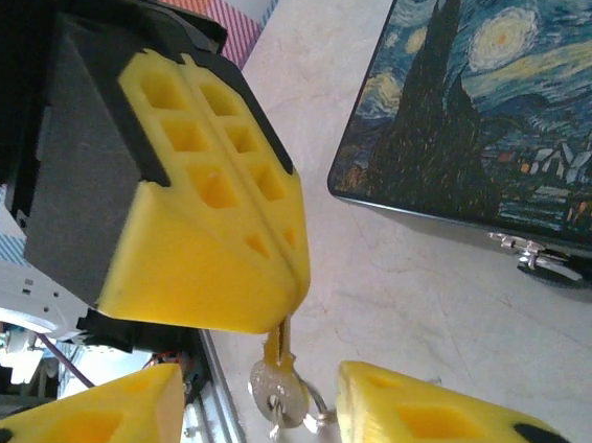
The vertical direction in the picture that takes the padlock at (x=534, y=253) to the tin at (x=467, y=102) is up.
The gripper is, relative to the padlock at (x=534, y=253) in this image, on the left.
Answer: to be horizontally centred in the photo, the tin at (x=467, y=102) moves left.
